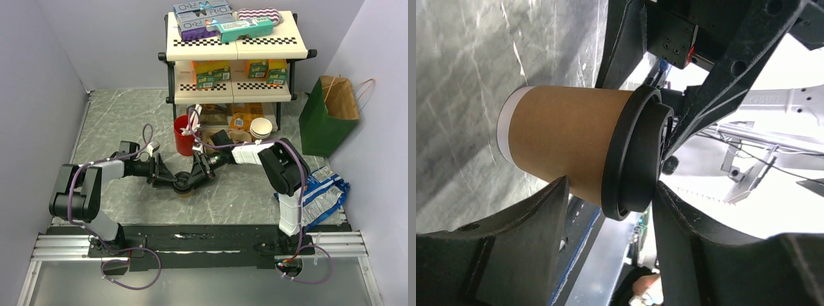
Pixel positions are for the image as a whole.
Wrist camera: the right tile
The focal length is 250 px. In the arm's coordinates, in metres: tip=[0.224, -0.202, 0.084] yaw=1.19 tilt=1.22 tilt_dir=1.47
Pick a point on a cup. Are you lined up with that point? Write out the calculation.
Cup: at (566, 137)
Going straight down, the gripper lands at: (522, 160)
Error right in the image ≈ -0.003 m
Error up in the image ≈ 0.030 m
Image right, in the arm's axes = (cos(yaw), sin(yaw)) = (cos(1.19), sin(1.19)) = (0.372, 0.928)
Image up, in the arm's axes = (-sin(yaw), cos(yaw)) = (-0.928, 0.372)
Move = error right × image right + error up × image up = -0.003 × (0.372, 0.928) + 0.030 × (-0.928, 0.372) = (-0.029, 0.008) m
New position = tip + move = (0.224, -0.202) + (-0.029, 0.008) = (0.195, -0.194) m
Length of the move = √((-0.029)² + 0.008²) = 0.030 m
Lined up (within 0.02 m)? 0.030 ≥ 0.02, so no
